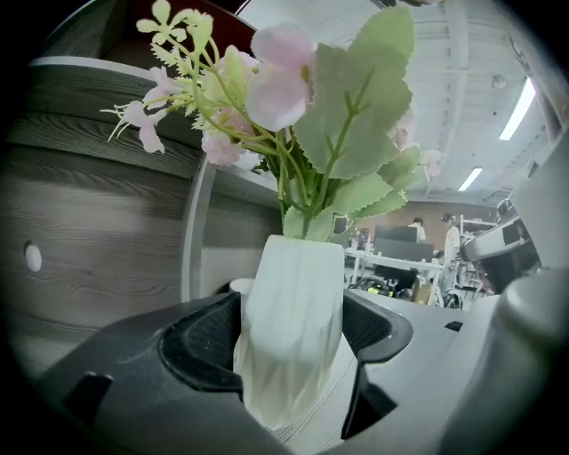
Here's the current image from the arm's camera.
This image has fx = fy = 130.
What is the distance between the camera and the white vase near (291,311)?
about 6 centimetres
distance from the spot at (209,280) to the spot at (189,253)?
about 17 centimetres
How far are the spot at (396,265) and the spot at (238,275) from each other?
about 207 centimetres
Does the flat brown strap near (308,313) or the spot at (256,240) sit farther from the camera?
no flat brown strap visible
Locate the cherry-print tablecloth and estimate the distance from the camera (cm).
not found
